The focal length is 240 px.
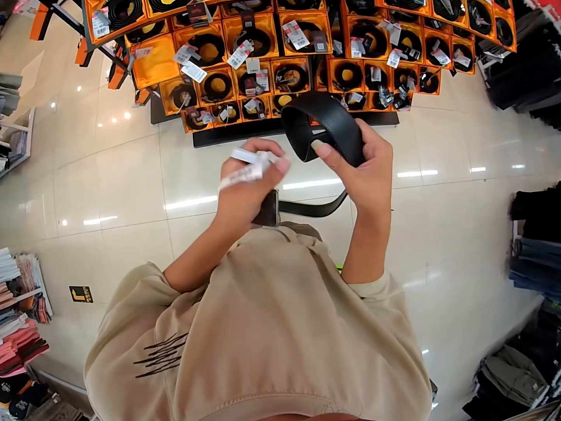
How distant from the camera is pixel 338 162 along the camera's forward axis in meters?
0.254

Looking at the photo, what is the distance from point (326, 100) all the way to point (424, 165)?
1689 millimetres

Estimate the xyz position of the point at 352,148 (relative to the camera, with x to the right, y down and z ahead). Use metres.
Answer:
(0.079, -0.068, 0.252)

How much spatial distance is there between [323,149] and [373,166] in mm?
62

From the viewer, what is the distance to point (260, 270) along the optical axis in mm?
412

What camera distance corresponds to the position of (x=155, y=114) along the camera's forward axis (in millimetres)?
1414

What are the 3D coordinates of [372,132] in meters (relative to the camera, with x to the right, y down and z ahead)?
(0.102, -0.086, 0.243)

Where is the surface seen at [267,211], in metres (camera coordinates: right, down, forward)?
(-0.015, 0.002, 0.289)

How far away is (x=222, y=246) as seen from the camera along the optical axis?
1.055ft

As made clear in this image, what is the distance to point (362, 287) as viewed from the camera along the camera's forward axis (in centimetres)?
38.2

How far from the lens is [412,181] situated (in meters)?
1.613

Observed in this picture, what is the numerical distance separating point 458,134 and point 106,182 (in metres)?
2.809

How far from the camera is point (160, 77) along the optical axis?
0.617 metres

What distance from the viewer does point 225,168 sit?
0.281 metres

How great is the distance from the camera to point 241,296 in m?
0.306
